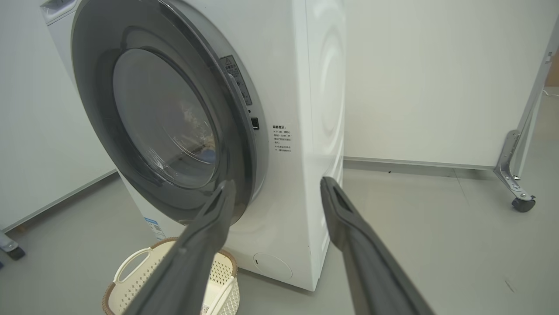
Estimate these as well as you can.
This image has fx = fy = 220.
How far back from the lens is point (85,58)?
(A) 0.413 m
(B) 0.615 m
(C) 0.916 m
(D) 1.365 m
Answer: A
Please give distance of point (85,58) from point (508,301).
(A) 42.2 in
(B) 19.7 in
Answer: A
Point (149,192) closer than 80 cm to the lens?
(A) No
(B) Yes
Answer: B
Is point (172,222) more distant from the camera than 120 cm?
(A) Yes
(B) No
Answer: B
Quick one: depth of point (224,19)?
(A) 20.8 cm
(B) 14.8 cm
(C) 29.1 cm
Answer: C
